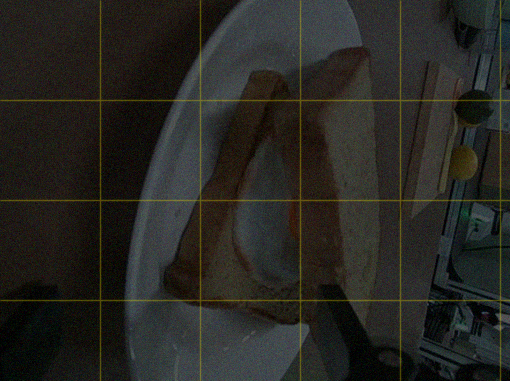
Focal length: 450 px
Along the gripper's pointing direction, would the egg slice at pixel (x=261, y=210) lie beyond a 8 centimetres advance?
Nope.

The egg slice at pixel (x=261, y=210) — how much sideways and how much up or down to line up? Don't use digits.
Right by three centimetres / up by two centimetres.

